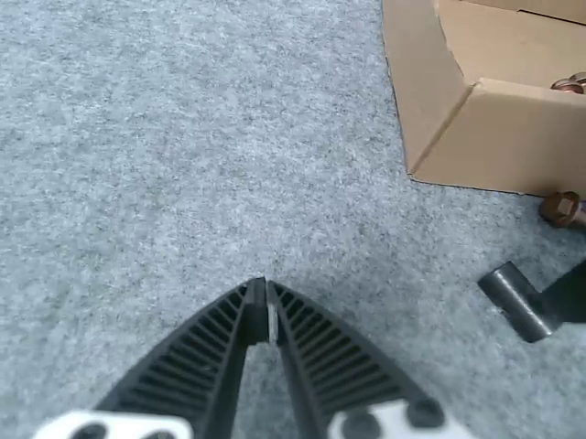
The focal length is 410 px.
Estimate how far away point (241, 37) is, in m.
0.26
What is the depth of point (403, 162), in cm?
23.2
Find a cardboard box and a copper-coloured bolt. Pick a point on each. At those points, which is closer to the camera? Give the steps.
Cardboard box: at (474, 66), depth ≈ 28.5 cm
Copper-coloured bolt: at (560, 209), depth ≈ 21.8 cm
Comparison: 21.8 < 28.5
Closer to the camera: copper-coloured bolt
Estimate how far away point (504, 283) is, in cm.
18.7
